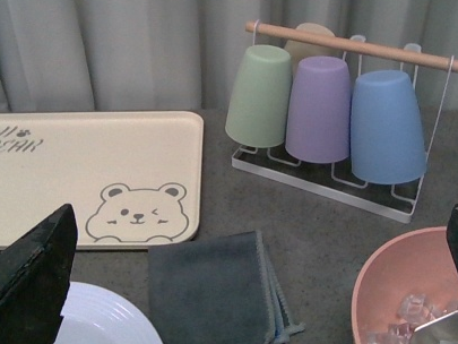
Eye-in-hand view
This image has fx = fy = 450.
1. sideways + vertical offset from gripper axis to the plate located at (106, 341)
Shift 9.9 cm to the left and 27.6 cm down.
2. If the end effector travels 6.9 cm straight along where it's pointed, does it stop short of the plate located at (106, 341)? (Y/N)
Y.
